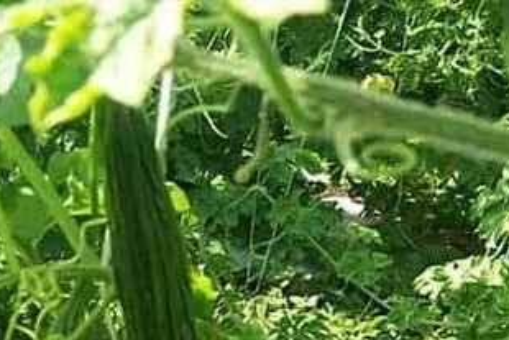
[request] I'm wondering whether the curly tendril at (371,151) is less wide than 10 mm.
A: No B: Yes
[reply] A
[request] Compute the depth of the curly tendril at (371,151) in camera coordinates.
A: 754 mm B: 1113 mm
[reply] B
